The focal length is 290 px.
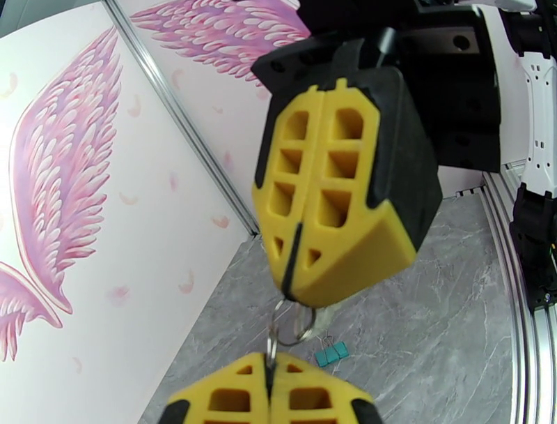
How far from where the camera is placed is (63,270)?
48.6 cm

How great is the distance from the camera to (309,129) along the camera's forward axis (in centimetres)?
8.7

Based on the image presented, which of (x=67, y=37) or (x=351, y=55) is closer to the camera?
(x=351, y=55)

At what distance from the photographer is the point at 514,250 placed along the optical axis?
0.374 m

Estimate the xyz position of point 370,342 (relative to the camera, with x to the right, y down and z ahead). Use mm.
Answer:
(161, 203, 426)

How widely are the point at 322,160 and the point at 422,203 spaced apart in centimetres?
3.3

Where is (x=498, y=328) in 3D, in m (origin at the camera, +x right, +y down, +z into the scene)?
(0.334, 0.162, 0.300)

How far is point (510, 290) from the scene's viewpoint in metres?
0.331

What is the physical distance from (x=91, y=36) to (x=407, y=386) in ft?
3.573

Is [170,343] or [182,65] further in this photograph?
[182,65]

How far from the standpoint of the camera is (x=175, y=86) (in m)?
0.774

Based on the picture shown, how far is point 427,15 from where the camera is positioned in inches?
2.55

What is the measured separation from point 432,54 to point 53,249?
666 mm

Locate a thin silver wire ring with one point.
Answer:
(294, 326)

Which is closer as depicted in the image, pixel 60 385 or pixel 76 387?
pixel 60 385

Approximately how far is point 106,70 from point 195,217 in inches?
20.41

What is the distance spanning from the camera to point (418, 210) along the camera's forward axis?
3.03 inches

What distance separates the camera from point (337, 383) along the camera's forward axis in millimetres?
68
